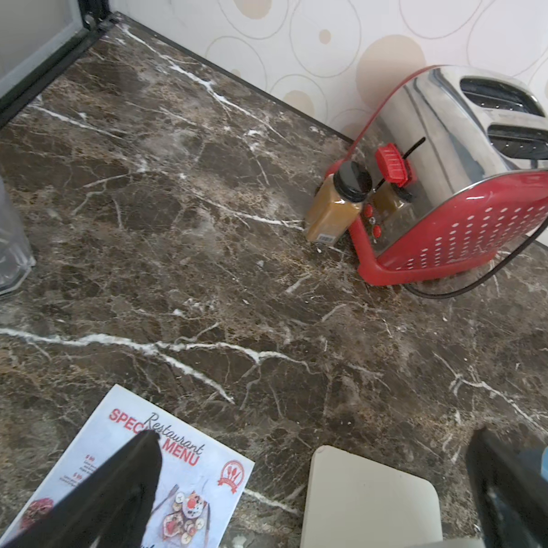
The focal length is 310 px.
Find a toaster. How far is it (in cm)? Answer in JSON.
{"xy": [438, 143], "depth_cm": 30.3}
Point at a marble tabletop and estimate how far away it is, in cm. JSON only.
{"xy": [209, 294], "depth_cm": 32.8}
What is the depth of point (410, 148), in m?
0.32
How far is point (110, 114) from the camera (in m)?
0.37
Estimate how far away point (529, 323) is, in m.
0.51
